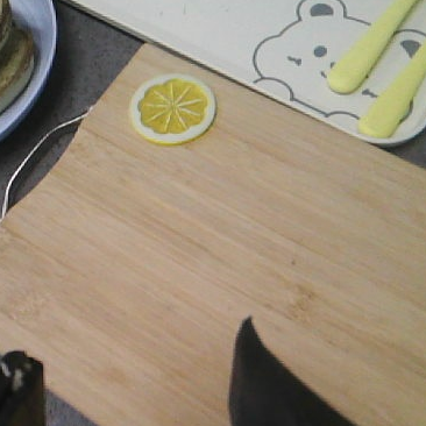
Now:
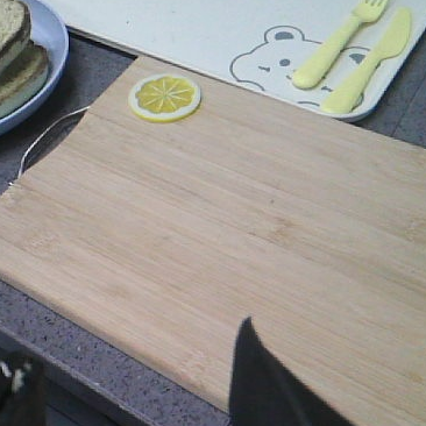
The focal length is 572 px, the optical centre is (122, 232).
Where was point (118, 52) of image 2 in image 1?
[118, 31]
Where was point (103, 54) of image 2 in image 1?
[100, 31]
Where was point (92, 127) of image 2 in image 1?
[86, 149]
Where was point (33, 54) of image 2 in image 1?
[15, 43]
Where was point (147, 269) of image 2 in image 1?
[147, 349]
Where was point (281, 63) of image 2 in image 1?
[315, 52]
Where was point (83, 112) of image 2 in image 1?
[76, 124]
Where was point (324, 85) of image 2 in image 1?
[366, 88]
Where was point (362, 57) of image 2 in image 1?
[416, 46]
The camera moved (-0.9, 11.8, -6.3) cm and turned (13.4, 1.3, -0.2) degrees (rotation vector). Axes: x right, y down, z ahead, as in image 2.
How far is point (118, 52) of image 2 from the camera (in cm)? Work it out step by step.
Same point in image 1: (118, 31)
Lens distortion: small
Without the rotation = (118, 31) rotated by (-13.4, -1.3, 0.2) degrees = (106, 172)
Shift in y = 172 - 52 = 120 px
Pixels from centre = 172 - 232 = -60 px
Depth = (focal length * move down - pixels from centre * move ahead) / shift = (572 * 11.8 - (-60) * (-6.3)) / 120 = (6749.6 - 378) / 120 = 6371.6 / 120 = 53.1 cm
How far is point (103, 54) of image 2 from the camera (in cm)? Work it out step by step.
Same point in image 1: (100, 31)
Lens distortion: small
Without the rotation = (100, 31) rotated by (-13.4, -1.3, 0.2) degrees = (89, 172)
Shift in y = 172 - 54 = 118 px
Pixels from centre = 172 - 232 = -60 px
Depth = (focal length * move down - pixels from centre * move ahead) / shift = (572 * 11.8 - (-60) * (-6.3)) / 118 = (6749.6 - 378) / 118 = 6371.6 / 118 = 54.0 cm
